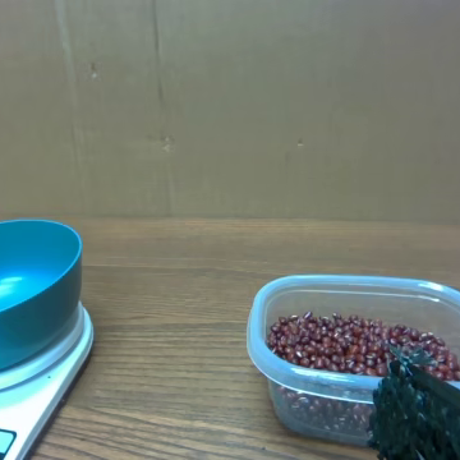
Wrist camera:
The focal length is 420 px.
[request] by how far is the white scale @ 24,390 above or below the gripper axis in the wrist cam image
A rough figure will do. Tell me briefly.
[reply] 17 cm down.
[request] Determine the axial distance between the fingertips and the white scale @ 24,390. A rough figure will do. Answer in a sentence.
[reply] It's 16 cm.
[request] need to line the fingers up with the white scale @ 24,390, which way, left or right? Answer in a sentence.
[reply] Pretty sure it's left.
